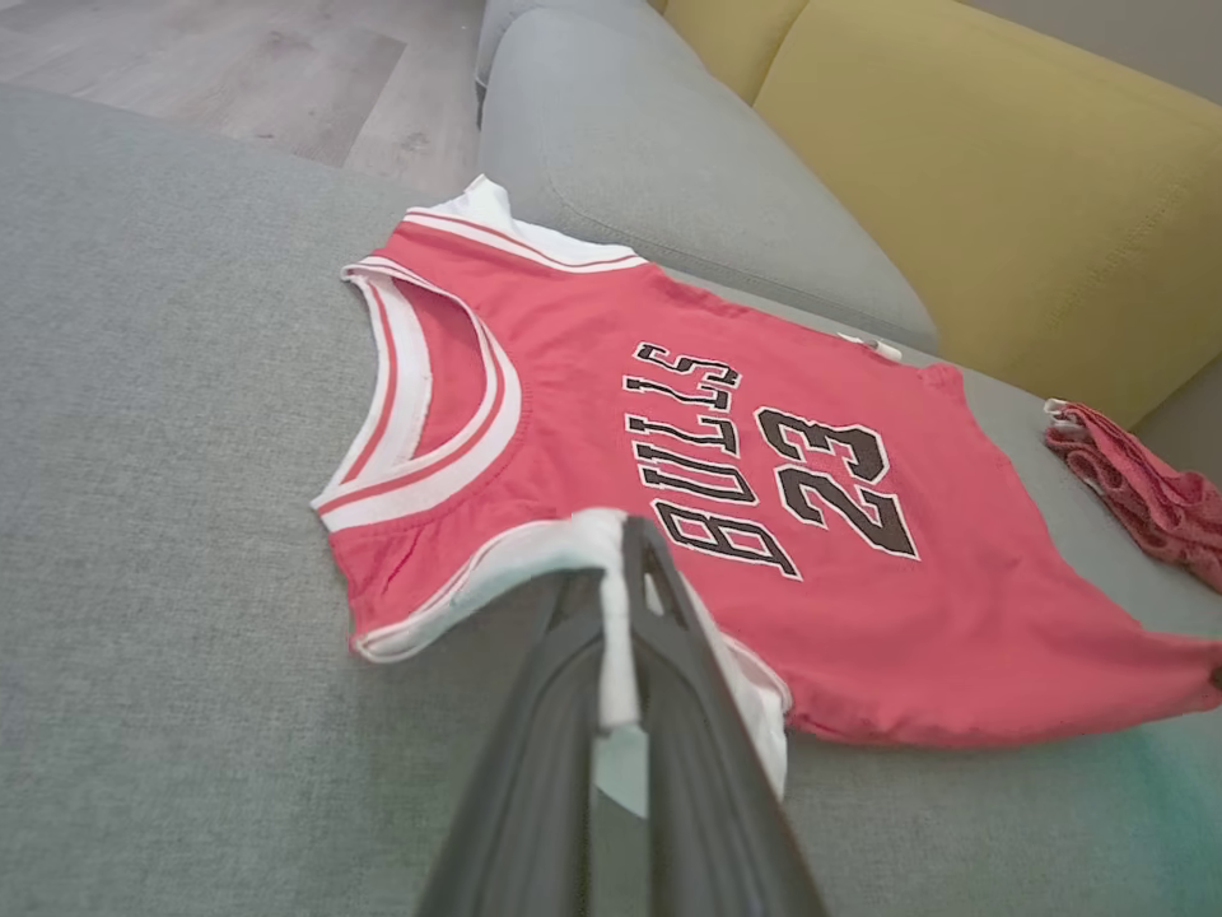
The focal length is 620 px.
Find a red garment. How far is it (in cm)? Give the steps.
Pixel: (1192, 530)
Edge pixels: (1126, 529), (1166, 463)
Size in pixels = √((1166 − 1126)² + (529 − 463)²) = 77 px
Physical size ≈ 5.4 cm
Distance from the camera = focal length × physical size ÷ size in pixels = 620 × 5.4 ÷ 77 = 43.5 cm
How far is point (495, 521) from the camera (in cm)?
22.8
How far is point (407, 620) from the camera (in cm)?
18.6
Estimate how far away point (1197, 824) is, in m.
0.289
